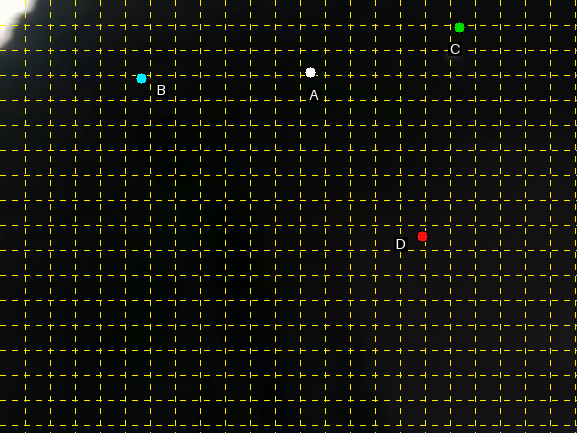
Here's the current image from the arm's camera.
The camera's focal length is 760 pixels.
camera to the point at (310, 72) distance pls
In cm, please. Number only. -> 15.9
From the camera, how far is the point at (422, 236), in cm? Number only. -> 17.3
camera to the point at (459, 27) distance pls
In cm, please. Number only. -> 15.7
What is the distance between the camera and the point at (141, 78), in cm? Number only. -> 15.6
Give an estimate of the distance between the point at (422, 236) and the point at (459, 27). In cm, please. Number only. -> 4.7
